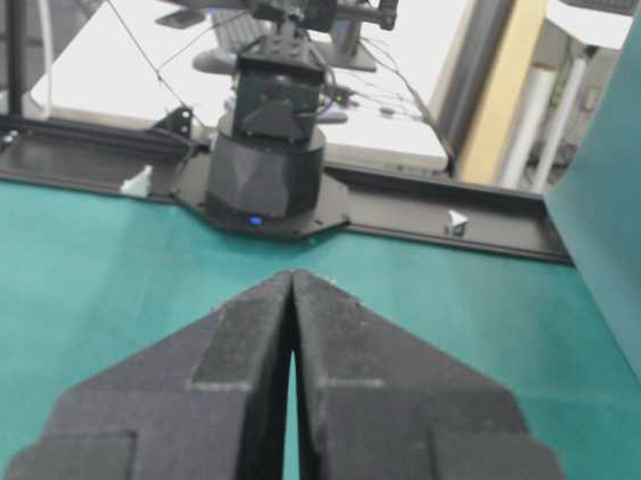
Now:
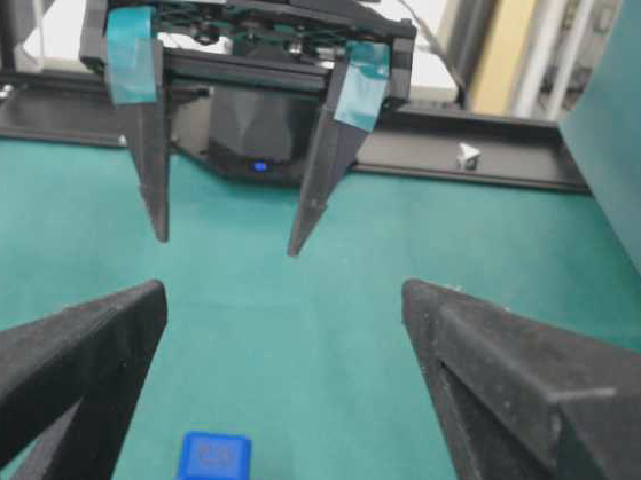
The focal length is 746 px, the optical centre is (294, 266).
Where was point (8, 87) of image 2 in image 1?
[14, 133]
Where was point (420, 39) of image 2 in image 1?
[413, 109]
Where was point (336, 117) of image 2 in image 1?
moved
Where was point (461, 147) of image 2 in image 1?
[450, 213]
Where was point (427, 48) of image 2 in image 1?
[419, 118]
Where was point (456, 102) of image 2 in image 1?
[446, 171]
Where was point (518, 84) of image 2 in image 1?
[506, 156]
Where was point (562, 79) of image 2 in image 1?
[548, 154]
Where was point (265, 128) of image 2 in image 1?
[262, 186]
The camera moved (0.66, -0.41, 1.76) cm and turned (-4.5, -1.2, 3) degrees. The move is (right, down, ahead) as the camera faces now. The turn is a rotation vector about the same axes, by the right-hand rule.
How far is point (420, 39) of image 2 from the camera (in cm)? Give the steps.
Match in image 1: (413, 109)
Lens distortion: small
Without the rotation = (413, 109) rotated by (4.5, 1.2, -3) degrees = (422, 39)
Disparity in x = 422 - 420 = 2 px, too small to triangulate
Depth: about 118.2 cm
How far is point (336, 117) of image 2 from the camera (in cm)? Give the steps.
Match in image 1: it moved, so can't triangulate
Depth: about 29.0 cm
